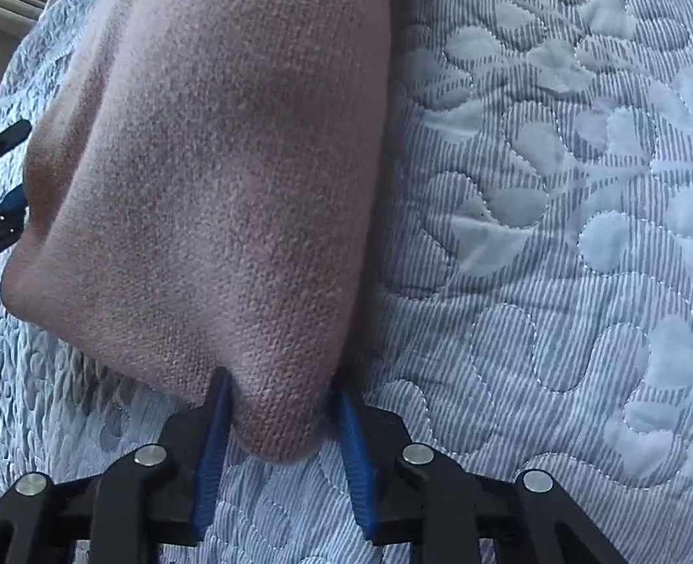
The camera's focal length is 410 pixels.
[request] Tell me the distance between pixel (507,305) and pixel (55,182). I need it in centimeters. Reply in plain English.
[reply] About 19.8 centimetres apart.
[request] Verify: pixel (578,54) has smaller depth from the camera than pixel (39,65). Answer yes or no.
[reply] yes
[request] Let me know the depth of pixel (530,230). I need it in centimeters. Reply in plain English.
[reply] It's 11.0 centimetres away.
